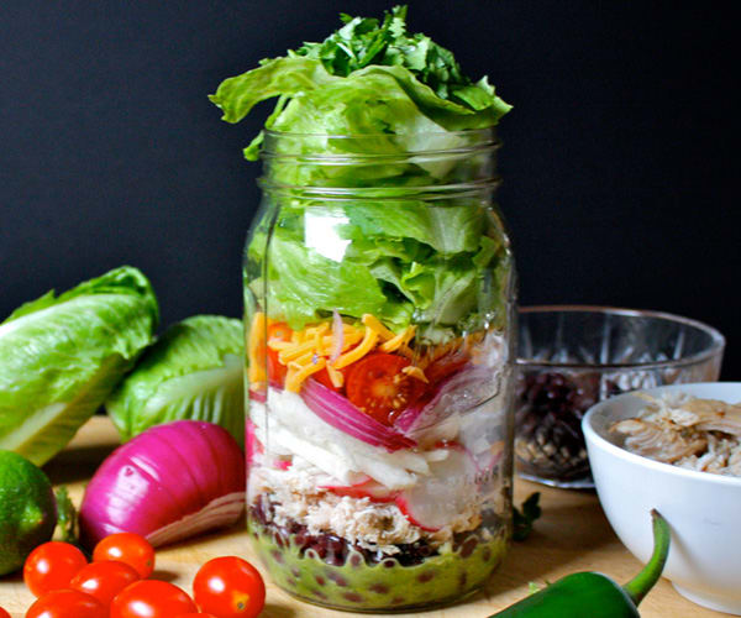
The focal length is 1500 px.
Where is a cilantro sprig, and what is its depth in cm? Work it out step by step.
Location: (388, 52)
Edge pixels: (289, 52), (469, 79)
Span in the image = sqrt((469 - 289)^2 + (79 - 52)^2) = 182 px
True span: about 6.4 cm
Distance from the camera = focal length * true span / span in the image = 1500 * 6.4 / 182 = 52.7 cm
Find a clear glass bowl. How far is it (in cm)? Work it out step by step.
Location: (594, 375)
Edge pixels: (515, 429), (686, 318)
Span in the image = sqrt((686 - 515)^2 + (429 - 318)^2) = 204 px
True span: about 9.1 cm
Distance from the camera = focal length * true span / span in the image = 1500 * 9.1 / 204 = 66.9 cm
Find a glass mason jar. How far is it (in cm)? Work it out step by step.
Location: (380, 367)
Edge pixels: (377, 137), (380, 608)
Span in the image = sqrt((380 - 377)^2 + (608 - 137)^2) = 471 px
True span: about 16.9 cm
Distance from the camera = focal length * true span / span in the image = 1500 * 16.9 / 471 = 53.8 cm
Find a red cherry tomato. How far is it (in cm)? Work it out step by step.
Location: (382, 386)
Edge pixels: (348, 373), (418, 398)
Span in the image = sqrt((418 - 348)^2 + (398 - 373)^2) = 74 px
True span: about 2.6 cm
Distance from the camera = focal length * true span / span in the image = 1500 * 2.6 / 74 = 52.7 cm
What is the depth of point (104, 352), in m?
0.677
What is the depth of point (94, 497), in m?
0.610
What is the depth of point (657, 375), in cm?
65.0
